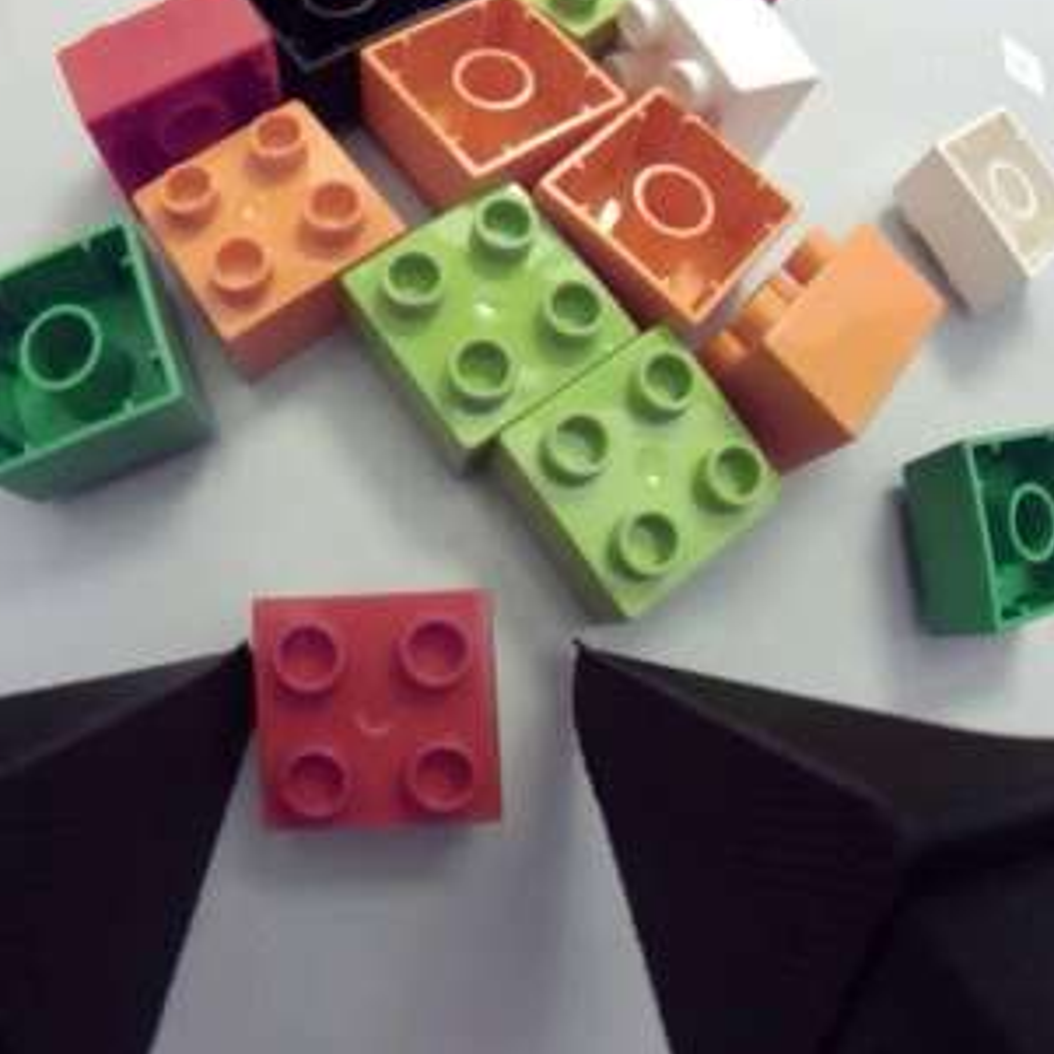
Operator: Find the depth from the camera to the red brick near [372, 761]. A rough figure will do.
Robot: About 10 centimetres from the camera.
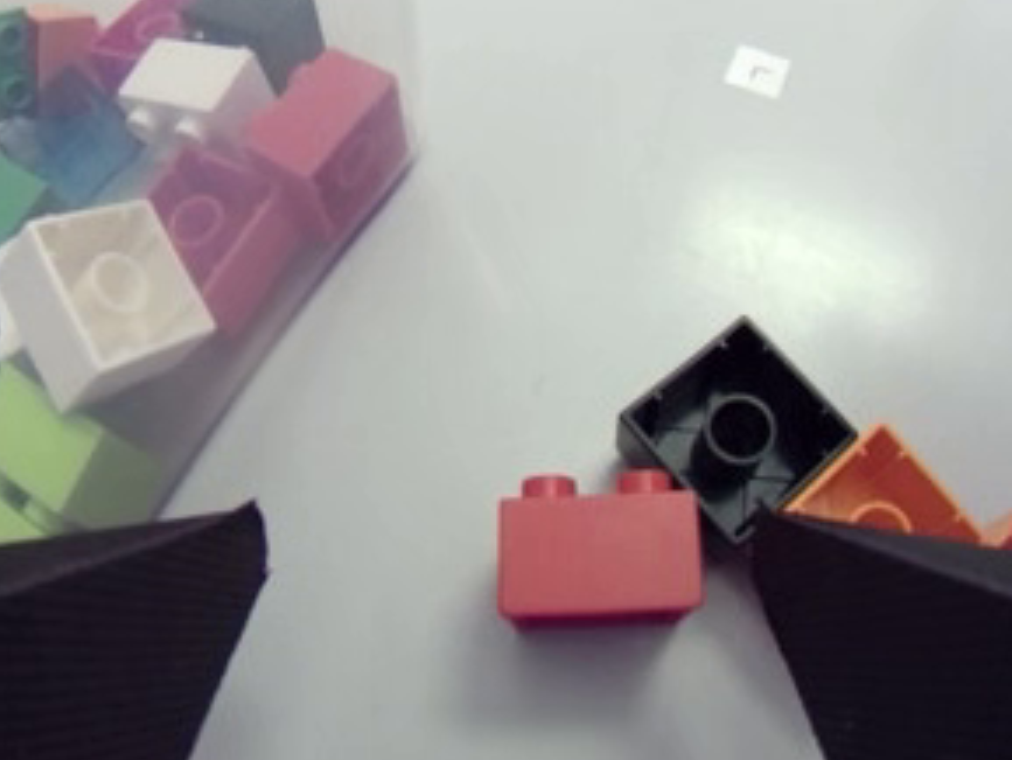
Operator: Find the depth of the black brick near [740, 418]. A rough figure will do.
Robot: About 14 centimetres from the camera.
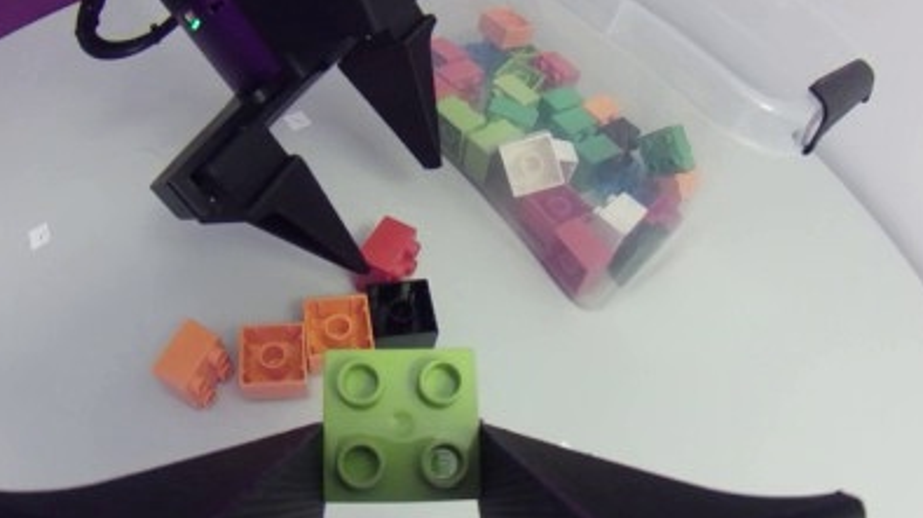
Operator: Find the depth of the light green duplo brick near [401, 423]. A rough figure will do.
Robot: About 10 centimetres from the camera.
